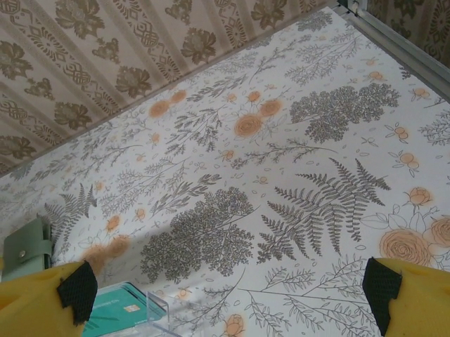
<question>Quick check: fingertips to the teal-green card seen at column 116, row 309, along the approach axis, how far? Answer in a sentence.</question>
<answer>Depth-wise, along the approach, the teal-green card seen at column 116, row 309 lies in front of the fingers by 0.075 meters.</answer>
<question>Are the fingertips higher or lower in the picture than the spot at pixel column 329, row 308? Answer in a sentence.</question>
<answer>The fingertips are higher in the picture.</answer>
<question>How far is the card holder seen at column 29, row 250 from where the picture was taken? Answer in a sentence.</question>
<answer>The estimated depth of the card holder seen at column 29, row 250 from the camera is 0.388 meters.</answer>
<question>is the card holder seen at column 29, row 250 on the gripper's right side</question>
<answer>no</answer>
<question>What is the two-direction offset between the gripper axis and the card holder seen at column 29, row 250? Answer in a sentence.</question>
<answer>Aligning the claw with the card holder seen at column 29, row 250 in the gripper's own frame takes 0.282 meters left and 0.199 meters down.</answer>
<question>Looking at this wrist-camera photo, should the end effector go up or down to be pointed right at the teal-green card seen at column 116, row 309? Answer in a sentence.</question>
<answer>To aim directly at the teal-green card seen at column 116, row 309, the end effector must shift, in its own camera frame, down.</answer>
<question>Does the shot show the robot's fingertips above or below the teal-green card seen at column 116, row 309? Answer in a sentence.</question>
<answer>The robot's fingertips appear above the teal-green card seen at column 116, row 309 in the shot.</answer>
